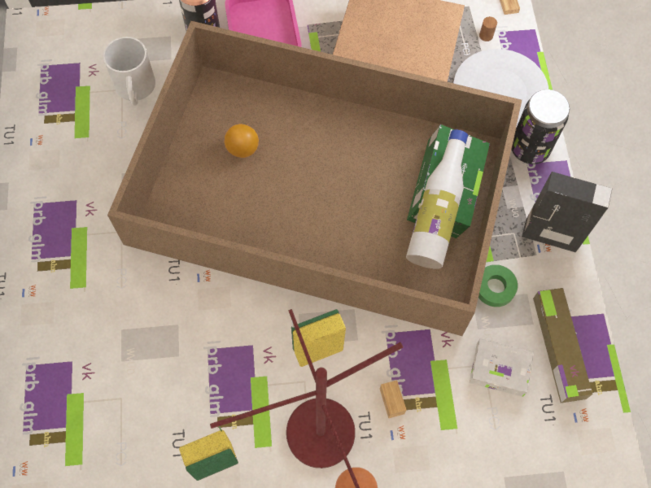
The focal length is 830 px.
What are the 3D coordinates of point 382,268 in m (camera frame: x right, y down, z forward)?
(0.097, 0.042, 1.423)

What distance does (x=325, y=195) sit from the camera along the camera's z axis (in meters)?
1.478

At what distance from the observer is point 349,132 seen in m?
1.530

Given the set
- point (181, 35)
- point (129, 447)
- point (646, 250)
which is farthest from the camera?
point (646, 250)

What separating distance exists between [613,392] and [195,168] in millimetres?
809

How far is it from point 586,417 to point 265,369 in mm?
520

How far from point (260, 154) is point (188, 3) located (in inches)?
11.83

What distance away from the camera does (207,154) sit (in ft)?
4.953

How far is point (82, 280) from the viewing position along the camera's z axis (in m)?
1.413

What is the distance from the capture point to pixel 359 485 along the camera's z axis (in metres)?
1.072

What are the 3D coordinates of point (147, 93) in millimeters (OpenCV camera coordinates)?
(-333, -281, 1556)

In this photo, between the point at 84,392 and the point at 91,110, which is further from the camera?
the point at 91,110

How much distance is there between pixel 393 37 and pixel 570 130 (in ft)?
3.043

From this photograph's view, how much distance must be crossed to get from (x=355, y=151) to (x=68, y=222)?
524mm

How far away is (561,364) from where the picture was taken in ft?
4.340

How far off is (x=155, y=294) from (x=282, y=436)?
0.324m

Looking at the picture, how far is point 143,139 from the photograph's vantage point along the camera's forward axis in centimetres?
138.6

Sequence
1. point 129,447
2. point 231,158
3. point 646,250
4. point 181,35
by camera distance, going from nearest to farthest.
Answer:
point 129,447, point 231,158, point 181,35, point 646,250

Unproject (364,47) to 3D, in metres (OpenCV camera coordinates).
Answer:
(0.071, -0.355, 1.501)

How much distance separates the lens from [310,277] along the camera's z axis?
4.361 ft

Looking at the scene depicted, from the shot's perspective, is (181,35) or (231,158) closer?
(231,158)

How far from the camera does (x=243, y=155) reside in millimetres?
1477
